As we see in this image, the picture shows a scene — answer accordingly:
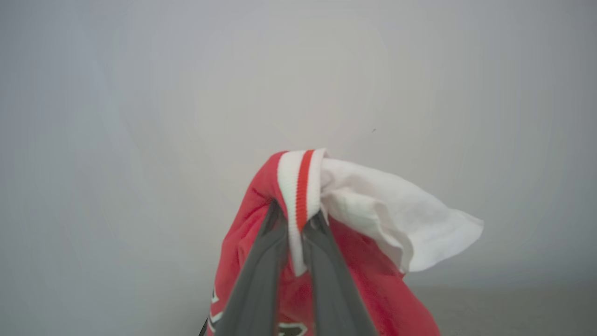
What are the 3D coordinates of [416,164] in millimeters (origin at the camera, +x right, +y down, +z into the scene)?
(236, 7, 457)

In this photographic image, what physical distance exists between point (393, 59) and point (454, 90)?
0.394ft

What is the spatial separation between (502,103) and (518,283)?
46.8 cm

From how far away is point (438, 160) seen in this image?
446mm

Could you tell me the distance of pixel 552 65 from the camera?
1.049ft

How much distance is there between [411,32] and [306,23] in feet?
0.553

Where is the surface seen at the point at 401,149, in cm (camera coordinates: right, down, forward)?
(20.3, -2.2, 45.0)

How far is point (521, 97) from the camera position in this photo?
1.216 feet

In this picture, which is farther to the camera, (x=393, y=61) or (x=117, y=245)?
(x=117, y=245)

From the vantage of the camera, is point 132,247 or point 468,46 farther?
point 132,247

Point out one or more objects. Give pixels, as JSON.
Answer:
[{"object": "white sleeve", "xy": [396, 210]}]

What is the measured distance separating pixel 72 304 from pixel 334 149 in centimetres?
61.7

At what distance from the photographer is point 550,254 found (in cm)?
49.0

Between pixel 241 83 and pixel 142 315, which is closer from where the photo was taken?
pixel 241 83

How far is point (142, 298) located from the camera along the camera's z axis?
0.570 meters

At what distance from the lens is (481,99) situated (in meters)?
0.386

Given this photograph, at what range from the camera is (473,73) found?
0.369 m

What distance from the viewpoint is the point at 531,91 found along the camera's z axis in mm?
360
